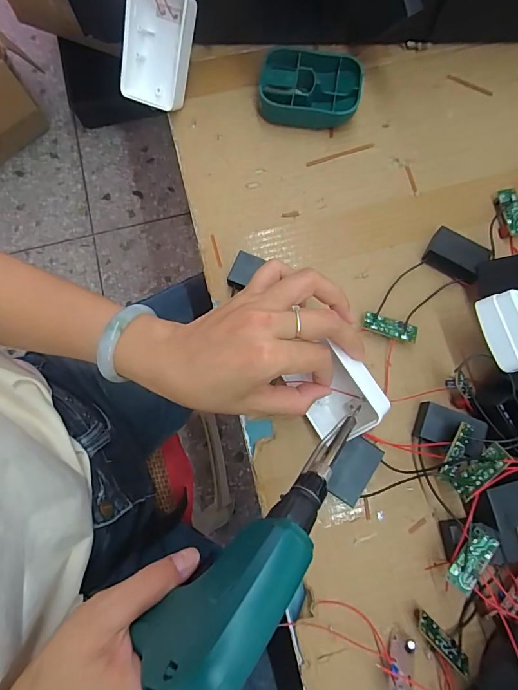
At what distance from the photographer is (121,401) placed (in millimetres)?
459

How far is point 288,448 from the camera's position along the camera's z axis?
1.005 feet

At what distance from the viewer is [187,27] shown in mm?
338

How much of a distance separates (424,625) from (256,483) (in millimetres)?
149

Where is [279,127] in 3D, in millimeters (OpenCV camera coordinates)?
(20, -212, 370)

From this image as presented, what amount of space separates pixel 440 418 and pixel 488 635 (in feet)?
0.51

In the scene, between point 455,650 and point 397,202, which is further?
point 397,202

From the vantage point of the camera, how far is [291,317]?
241 mm

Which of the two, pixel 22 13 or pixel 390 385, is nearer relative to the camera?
pixel 390 385

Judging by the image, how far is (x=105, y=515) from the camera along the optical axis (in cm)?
35.7

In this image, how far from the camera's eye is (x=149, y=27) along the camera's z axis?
34.3 cm

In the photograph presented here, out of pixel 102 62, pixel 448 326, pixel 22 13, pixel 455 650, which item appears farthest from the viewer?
pixel 22 13

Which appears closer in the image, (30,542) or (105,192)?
(30,542)

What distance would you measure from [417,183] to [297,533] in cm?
32.7

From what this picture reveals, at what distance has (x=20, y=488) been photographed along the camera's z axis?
0.822 ft

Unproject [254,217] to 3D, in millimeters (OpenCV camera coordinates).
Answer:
(-4, -117, 348)

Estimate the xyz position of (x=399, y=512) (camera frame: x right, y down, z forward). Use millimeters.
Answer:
(108, 130, 294)

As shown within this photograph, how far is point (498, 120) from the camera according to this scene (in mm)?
376

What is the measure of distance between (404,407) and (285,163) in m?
0.25

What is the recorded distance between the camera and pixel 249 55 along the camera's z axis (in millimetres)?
386

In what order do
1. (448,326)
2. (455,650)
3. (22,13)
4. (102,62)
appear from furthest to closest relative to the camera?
(22,13) → (102,62) → (448,326) → (455,650)

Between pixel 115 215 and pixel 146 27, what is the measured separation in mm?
927
